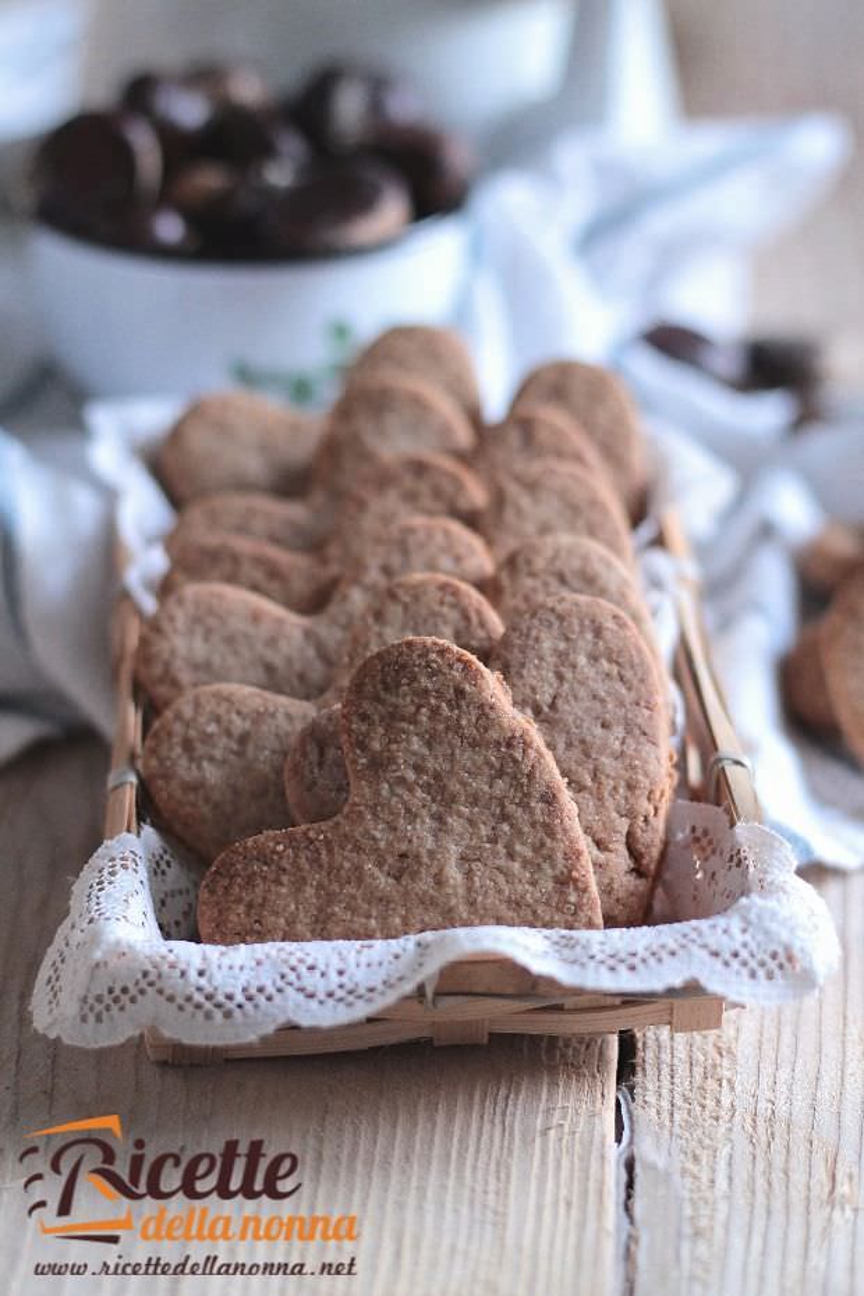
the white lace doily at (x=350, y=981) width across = 12.8 centimeters
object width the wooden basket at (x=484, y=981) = 11.7 centimeters
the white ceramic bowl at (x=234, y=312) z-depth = 64.2 centimeters
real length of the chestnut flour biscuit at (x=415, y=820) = 7.0 centimeters
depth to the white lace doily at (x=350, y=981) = 39.2 centimeters
